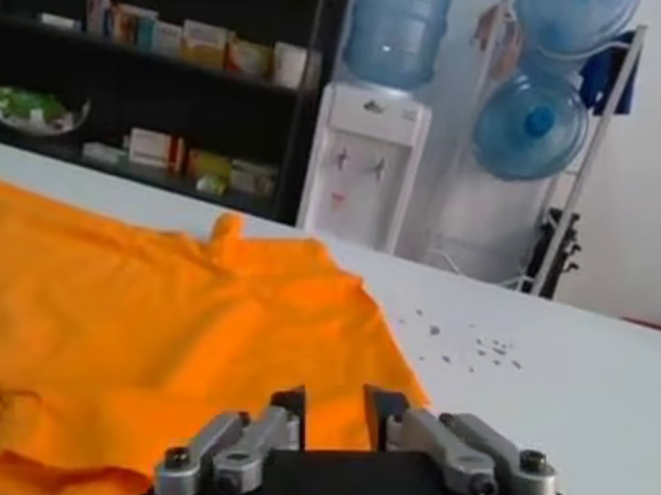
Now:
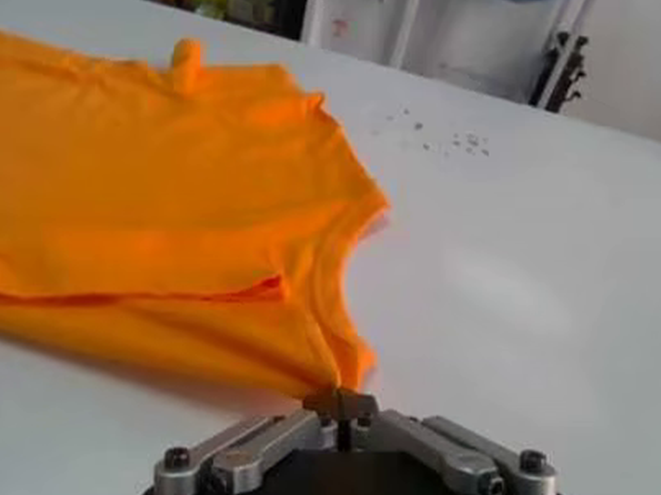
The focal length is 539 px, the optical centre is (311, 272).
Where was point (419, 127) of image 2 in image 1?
[435, 331]
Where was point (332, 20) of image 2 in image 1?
[330, 195]
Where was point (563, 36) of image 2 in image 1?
[555, 213]
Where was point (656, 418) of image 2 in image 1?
out of view
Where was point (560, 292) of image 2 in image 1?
out of view
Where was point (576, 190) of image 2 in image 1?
[633, 416]
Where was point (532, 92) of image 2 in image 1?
[528, 263]
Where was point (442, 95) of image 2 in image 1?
[456, 290]
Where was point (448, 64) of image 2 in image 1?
[443, 235]
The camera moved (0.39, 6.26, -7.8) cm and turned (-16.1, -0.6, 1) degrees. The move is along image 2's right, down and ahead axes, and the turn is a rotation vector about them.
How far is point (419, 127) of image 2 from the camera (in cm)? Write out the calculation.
Match in image 1: (435, 331)
Lens distortion: small
Without the rotation = (435, 331) rotated by (16.1, 0.6, -1) degrees = (442, 176)
Disparity in y = 176 − 127 = 49 px
Pixels from centre = 176 − 272 = -96 px
Depth = (focal length × move down − pixels from centre × move ahead) ÷ disparity = (539 × 6.26 − (-96) × (-7.8)) ÷ 49 = (3374.14 − 748.8) ÷ 49 = 2625.34 ÷ 49 = 53.6 cm
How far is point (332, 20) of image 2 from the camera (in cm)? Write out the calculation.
Match in image 1: (330, 195)
Lens distortion: small
Without the rotation = (330, 195) rotated by (16.1, 0.6, -1) degrees = (335, 29)
Disparity in y = 29 − 20 = 9 px, too small to triangulate
Depth ≈ 151.1 cm
